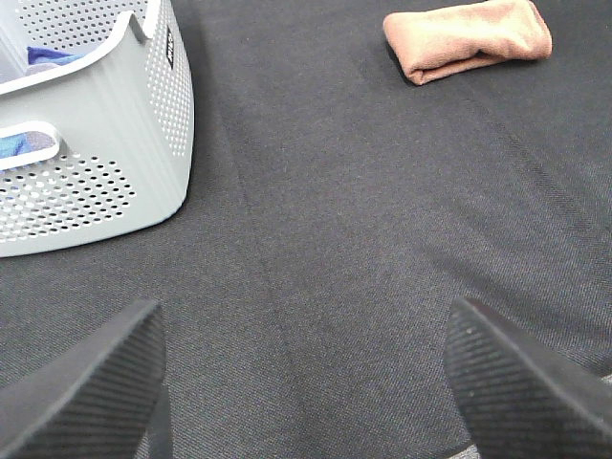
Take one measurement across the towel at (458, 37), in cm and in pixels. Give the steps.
Physical span ≈ 18.1 cm
Endpoints: (394, 51), (543, 20)
Span in pixels = √((543 - 394)² + (51 - 20)²) = 152 px
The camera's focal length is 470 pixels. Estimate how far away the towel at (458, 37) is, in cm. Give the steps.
Distance from the camera = focal length · physical span / span in pixels = 470 · 18.1 / 152 = 56.0 cm
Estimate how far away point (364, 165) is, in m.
0.48
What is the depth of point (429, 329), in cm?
36.4
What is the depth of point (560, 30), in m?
0.59
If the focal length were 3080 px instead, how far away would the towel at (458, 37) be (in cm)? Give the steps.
Distance from the camera = focal length · physical span / span in pixels = 3080 · 18.1 / 152 = 366.8 cm
